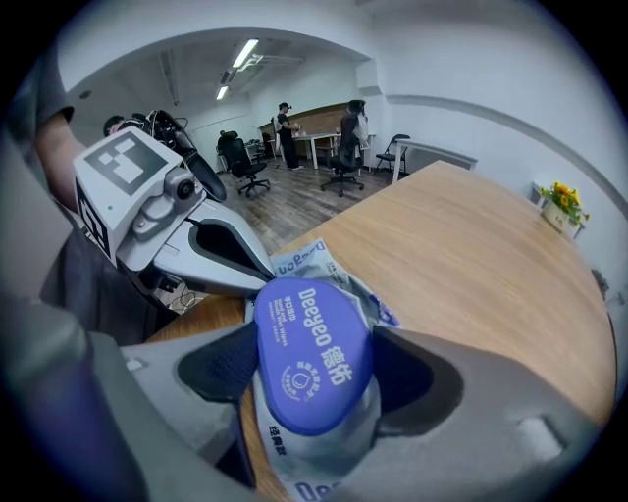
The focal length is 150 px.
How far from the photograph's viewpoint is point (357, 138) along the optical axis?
1503 mm

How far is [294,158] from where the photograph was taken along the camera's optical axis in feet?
10.337

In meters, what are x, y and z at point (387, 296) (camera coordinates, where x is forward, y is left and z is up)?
(0.133, -0.068, -0.044)

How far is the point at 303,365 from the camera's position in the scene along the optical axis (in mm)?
70

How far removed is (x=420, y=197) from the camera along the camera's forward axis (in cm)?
27.0

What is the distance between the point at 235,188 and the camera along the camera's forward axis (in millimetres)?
2873

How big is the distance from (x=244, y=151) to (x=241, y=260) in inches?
118.37

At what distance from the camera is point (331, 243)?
0.192m

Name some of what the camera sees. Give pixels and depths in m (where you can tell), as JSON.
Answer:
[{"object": "wooden bench", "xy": [461, 256]}, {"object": "blue lid", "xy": [308, 333], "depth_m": 0.085}, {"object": "wipe pack", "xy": [306, 262]}]

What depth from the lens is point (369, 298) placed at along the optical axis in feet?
0.420

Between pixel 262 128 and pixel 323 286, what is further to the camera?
pixel 262 128

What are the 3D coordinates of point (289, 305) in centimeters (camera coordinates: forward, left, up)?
(9.9, 1.9, -3.7)

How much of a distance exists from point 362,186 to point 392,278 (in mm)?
2222

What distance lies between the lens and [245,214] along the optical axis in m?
1.922

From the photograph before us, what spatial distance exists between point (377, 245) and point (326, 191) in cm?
213.3

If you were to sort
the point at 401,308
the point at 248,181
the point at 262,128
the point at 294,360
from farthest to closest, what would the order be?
the point at 262,128 → the point at 248,181 → the point at 401,308 → the point at 294,360

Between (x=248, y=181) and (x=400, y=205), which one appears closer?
(x=400, y=205)

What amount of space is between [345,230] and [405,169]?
3.005 m
